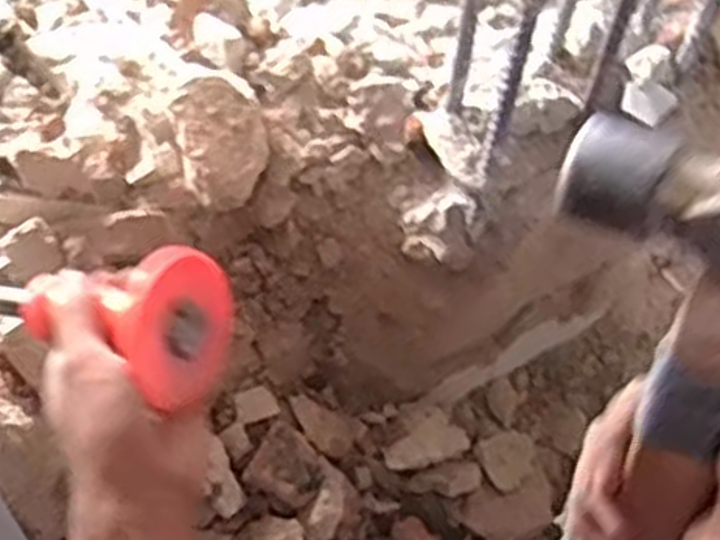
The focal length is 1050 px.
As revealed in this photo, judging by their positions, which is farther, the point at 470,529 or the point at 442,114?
the point at 470,529

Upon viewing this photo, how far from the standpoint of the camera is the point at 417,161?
0.794 meters

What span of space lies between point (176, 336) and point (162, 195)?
0.288 meters

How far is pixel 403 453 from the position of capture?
843 millimetres

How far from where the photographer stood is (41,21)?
92.9 centimetres

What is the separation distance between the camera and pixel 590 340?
3.197ft

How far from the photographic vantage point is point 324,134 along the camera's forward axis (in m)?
0.808

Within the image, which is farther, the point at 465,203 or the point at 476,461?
the point at 476,461

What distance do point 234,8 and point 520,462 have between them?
0.446 meters

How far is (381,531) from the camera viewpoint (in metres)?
0.832

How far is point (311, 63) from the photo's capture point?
2.743 ft

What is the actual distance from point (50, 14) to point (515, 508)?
0.591 metres

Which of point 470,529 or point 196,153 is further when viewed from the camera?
point 470,529

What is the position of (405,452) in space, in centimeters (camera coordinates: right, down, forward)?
(3.6, 14.6, 84.3)

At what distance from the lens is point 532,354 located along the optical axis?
927 mm

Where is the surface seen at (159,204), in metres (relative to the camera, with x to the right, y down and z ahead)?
(-0.148, -0.048, 0.774)

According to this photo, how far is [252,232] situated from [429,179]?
0.141 meters

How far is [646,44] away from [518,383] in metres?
0.333

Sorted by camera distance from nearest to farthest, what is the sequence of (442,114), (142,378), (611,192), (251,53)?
(611,192), (142,378), (442,114), (251,53)

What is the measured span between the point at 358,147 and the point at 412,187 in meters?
0.052

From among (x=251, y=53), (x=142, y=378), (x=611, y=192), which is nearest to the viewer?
(x=611, y=192)

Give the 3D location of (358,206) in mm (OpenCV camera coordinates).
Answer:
(-1, -50, 821)

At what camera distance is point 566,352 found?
0.970m
